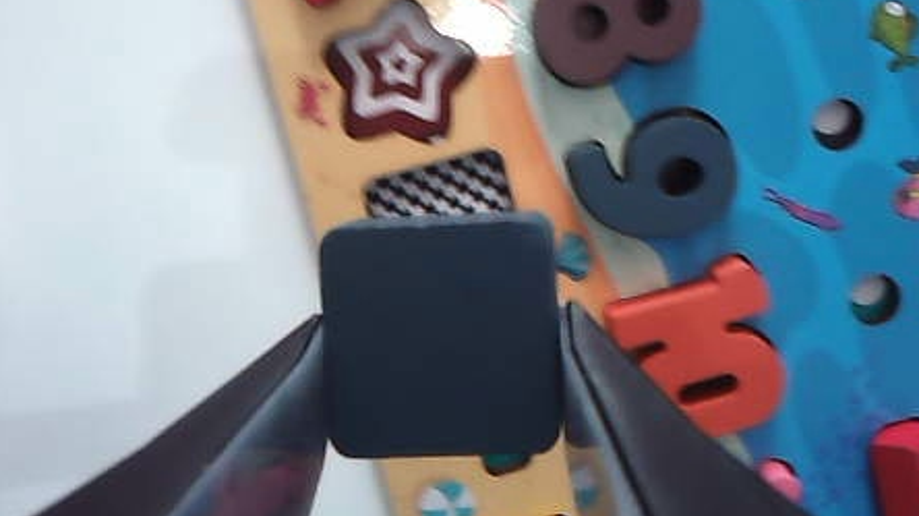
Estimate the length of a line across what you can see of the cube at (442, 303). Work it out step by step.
Physical size ≈ 3.1 cm
Opposite edges: (440, 219), (446, 455)
Size in pixels = √((446 − 440)² + (455 − 219)²) = 236 px
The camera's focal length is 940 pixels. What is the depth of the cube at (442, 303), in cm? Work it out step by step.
Distance = focal length × physical size / size in pixels = 940 × 3.1 / 236 = 12.3 cm
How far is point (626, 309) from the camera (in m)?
0.21
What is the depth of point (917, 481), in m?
0.22
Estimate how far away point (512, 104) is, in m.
0.21
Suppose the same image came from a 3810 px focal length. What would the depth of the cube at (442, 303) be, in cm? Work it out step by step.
Distance = focal length × physical size / size in pixels = 3810 × 3.1 / 236 = 50.0 cm
